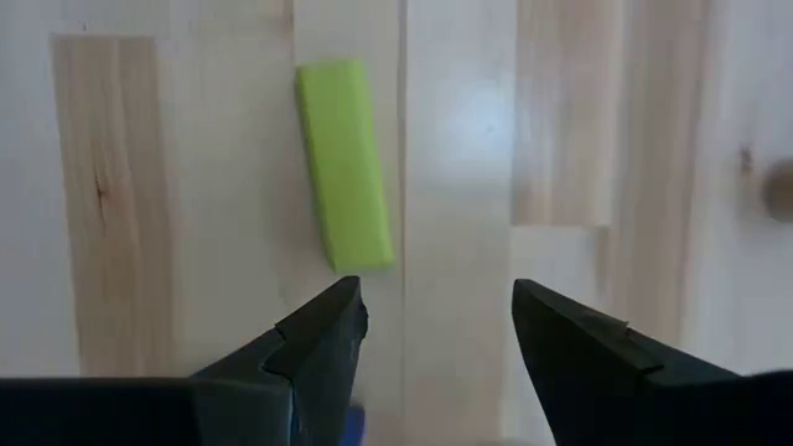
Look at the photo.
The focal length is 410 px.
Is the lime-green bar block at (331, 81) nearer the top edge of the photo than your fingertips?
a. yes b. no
a. yes
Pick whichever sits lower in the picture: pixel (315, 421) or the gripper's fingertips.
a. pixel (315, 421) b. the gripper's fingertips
a. pixel (315, 421)
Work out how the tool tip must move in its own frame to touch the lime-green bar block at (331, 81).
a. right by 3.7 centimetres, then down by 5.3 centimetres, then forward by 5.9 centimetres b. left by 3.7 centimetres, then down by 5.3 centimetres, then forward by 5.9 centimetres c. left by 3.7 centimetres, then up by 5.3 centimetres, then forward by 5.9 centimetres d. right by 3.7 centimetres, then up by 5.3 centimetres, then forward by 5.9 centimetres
c. left by 3.7 centimetres, then up by 5.3 centimetres, then forward by 5.9 centimetres
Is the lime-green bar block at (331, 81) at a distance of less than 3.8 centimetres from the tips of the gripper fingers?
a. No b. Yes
a. No
